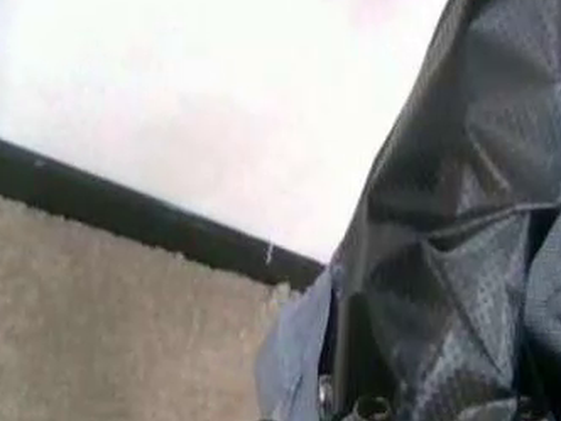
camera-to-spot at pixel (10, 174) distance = 51 cm
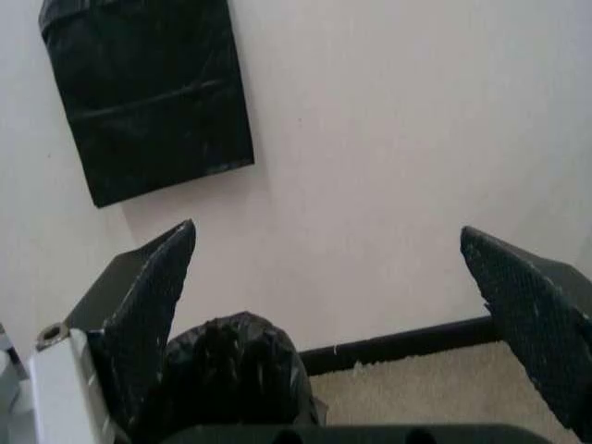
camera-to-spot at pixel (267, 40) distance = 49 cm
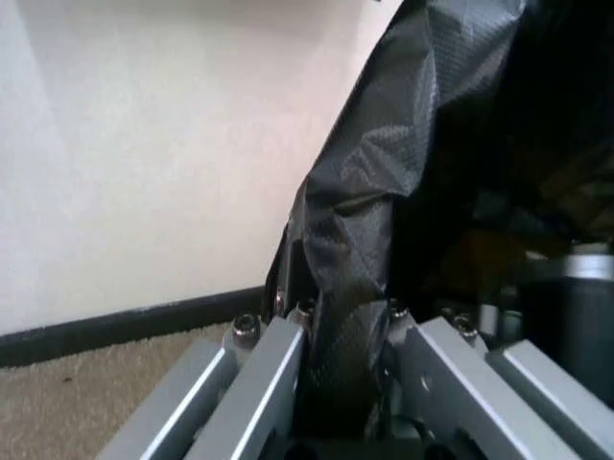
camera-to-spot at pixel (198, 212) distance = 41 cm
